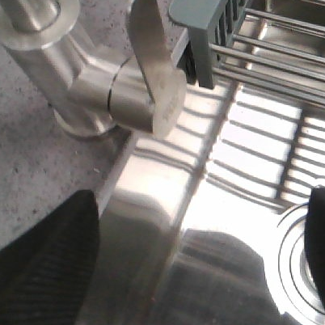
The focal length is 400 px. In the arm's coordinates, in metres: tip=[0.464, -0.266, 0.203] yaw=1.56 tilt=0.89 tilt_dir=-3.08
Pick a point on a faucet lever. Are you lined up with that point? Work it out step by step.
Faucet lever: pixel (153, 73)
Going straight down, the gripper lands at: (223, 300)
Error right in the image ≈ -0.027 m
Error up in the image ≈ 0.083 m
Image right, in the arm's axes = (cos(yaw), sin(yaw)) = (cos(1.56), sin(1.56)) = (0.011, 1.000)
Image up, in the arm's axes = (-sin(yaw), cos(yaw)) = (-1.000, 0.011)
Move = error right × image right + error up × image up = -0.027 × (0.011, 1.000) + 0.083 × (-1.000, 0.011) = (-0.083, -0.026) m
Goal = tip + move = (0.464, -0.266) + (-0.083, -0.026) = (0.381, -0.292) m
Distance to move = √((-0.083)² + (-0.026)²) = 0.087 m
Lined up (within 0.02 m)? 0.087 ≥ 0.02, so no
